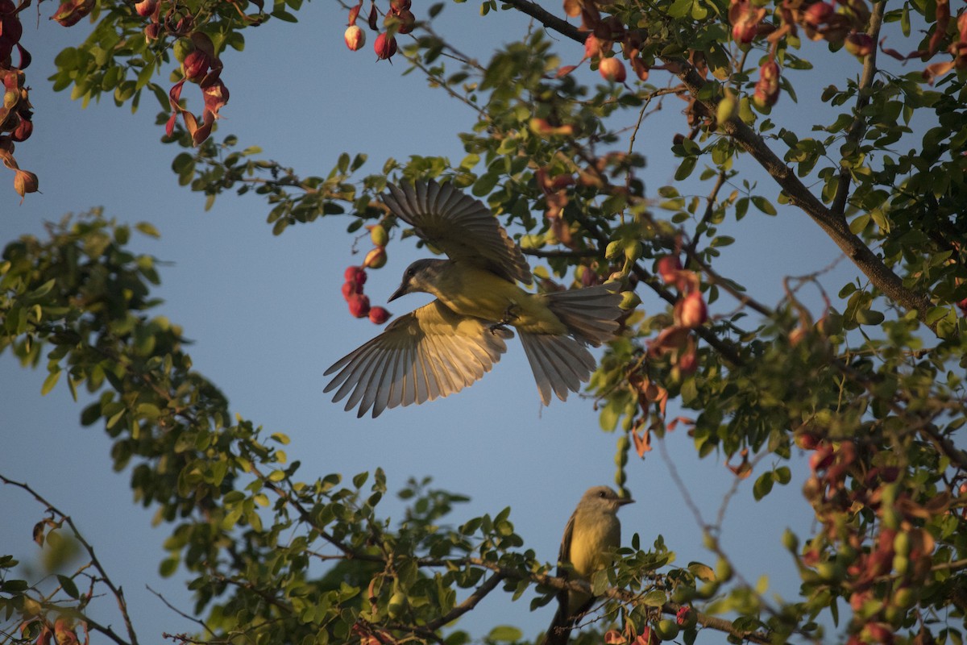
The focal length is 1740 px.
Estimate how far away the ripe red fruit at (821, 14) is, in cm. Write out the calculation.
Endpoints: (803, 13), (834, 13)
Actual span ≈ 7.4 cm
Span in pixels = 834 - 803 = 31 px
Depth = focal length * actual span / span in pixels = 1740 * 7.4 / 31 = 415.4 cm
